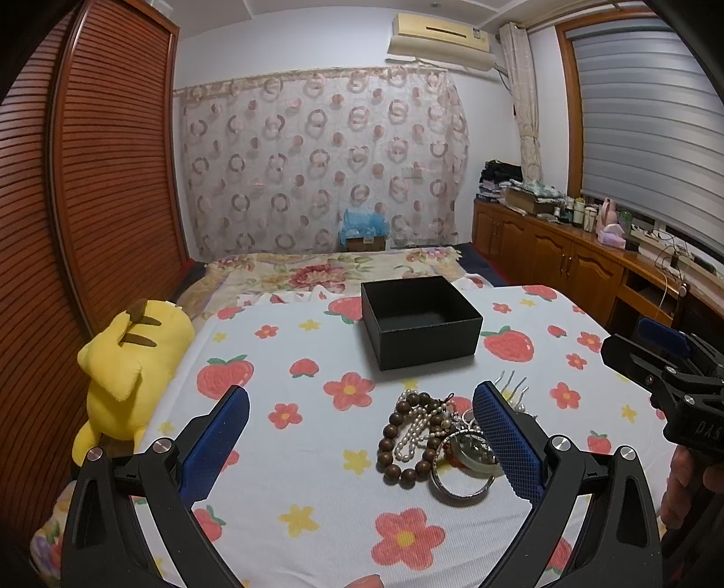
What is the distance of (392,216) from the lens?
2.19m

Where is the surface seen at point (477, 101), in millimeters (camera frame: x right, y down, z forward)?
(983, -1758, 1734)

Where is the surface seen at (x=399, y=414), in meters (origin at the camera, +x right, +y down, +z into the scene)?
(0.036, 0.100, 0.247)

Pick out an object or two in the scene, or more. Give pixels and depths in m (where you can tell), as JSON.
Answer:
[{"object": "yellow plush toy", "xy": [131, 362], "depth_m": 0.422}, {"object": "brown bead bracelet", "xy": [407, 441]}]

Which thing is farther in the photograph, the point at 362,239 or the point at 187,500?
the point at 362,239

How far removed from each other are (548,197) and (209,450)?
1987 mm

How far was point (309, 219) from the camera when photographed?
6.940 feet

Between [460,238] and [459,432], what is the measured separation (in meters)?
2.39

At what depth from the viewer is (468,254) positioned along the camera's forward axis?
1488mm

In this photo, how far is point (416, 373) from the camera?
0.32 m

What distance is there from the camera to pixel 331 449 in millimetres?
232

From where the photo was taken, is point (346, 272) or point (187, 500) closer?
point (187, 500)

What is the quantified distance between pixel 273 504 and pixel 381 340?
19.9cm

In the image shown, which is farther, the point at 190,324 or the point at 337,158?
the point at 337,158

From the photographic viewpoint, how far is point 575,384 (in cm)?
26.9

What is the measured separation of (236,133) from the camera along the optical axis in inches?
65.96

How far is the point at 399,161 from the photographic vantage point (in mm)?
1973

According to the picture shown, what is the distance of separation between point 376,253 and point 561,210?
1.34 m
